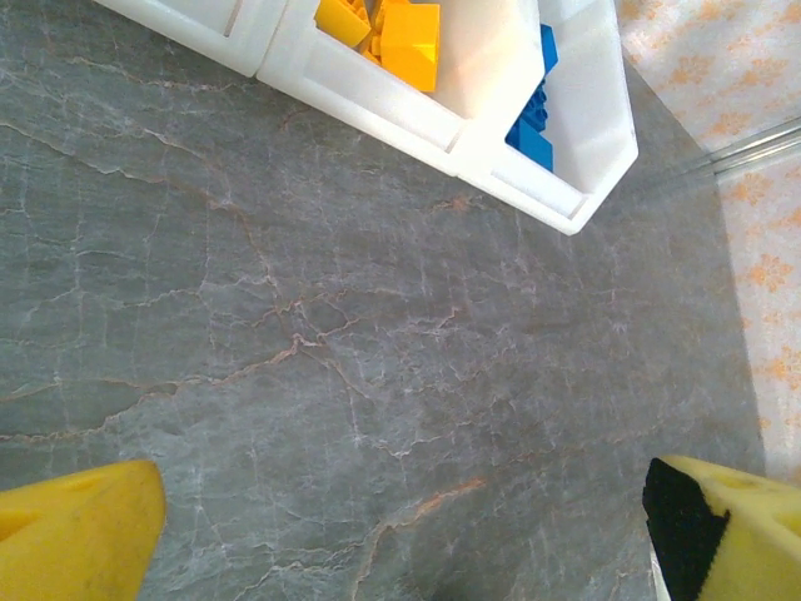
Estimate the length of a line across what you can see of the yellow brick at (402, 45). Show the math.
True span ≈ 3.0 cm
Opposite edges: (380, 45), (438, 47)
Span in pixels = √((438 - 380)² + (47 - 45)²) = 58 px
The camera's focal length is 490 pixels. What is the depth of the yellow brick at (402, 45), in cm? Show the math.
Depth = focal length × true span / span in pixels = 490 × 3.0 / 58 = 25.3 cm
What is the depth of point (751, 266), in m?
0.73
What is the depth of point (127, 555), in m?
0.08
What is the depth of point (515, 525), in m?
0.28
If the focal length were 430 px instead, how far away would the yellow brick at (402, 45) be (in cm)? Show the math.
Depth = focal length × true span / span in pixels = 430 × 3.0 / 58 = 22.2 cm
